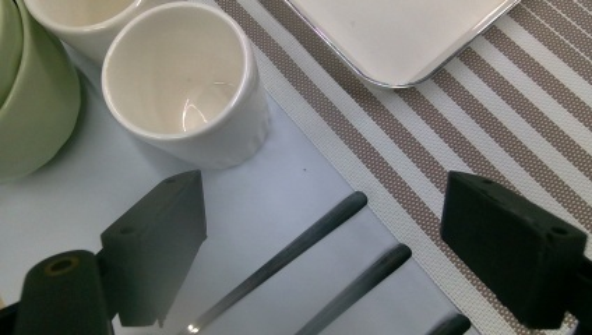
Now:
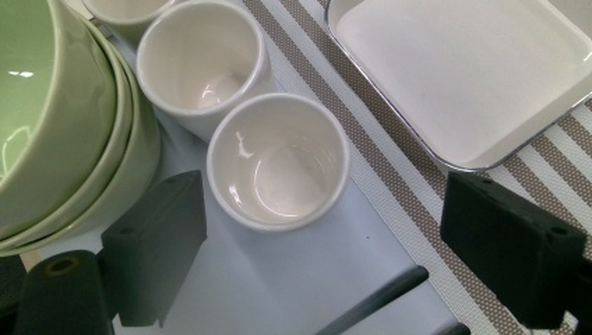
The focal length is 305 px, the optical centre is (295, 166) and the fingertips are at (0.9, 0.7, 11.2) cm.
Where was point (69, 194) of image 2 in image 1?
out of view
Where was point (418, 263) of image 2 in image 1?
[356, 189]
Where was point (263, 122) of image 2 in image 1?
[171, 43]
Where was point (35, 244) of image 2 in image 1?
out of view
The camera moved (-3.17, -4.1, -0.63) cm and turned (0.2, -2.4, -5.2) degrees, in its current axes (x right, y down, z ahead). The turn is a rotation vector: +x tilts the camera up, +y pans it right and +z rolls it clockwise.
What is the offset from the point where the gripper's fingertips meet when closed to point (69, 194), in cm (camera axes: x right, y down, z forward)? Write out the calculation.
Same point in image 1: out of view, so can't triangulate
Depth by eye ≈ 12.3 cm
Right of the camera = (x - centre x) · depth / focal length = (69 - 295) · 12.3 / 305 = -9.1 cm
Down from the camera = (y - centre y) · depth / focal length = (194 - 166) · 12.3 / 305 = 1.1 cm
Offset = (right, down, depth) - fingertips = (-9.1, 1.1, 12.3) - (0.9, 0.7, 11.2) = (-10.0, 0.4, 1.1) cm
Would the fingertips close on that exact spot? no
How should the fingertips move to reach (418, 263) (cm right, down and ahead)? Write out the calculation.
Same point in image 1: (356, 189)
Lens distortion: small
Corrected for the turn = (356, 189) rotated by (-0.2, 2.4, 5.2) degrees = (367, 196)
Shift in y = 196 - 263 = -67 px
Pixels from centre = 196 - 166 = 30 px
Depth = (focal length · move down - pixels from centre · move ahead) / shift = (305 · (-4.1) - 30 · (-0.63)) / (-67) = (-1250.5 - (-18.9)) / (-67) = -1231.6 / (-67) = 18.4 cm
Right of the camera = (x - centre x) · depth / focal length = (418 - 295) · 18.4 / 305 = 7.4 cm
Down from the camera = (y - centre y) · depth / focal length = (263 - 166) · 18.4 / 305 = 5.9 cm
Offset = (right, down, depth) - fingertips = (7.4, 5.9, 18.4) - (0.9, 0.7, 11.2) = (6.5, 5.2, 7.2) cm
Would the fingertips close on that exact spot? no
